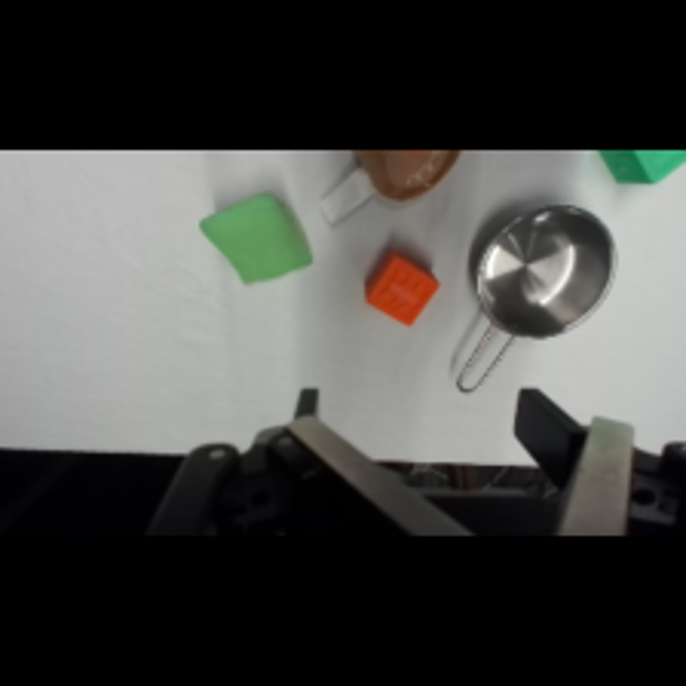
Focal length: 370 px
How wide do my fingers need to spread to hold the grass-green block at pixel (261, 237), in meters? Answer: approximately 0.082 m
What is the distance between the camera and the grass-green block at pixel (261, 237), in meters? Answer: approximately 0.370 m
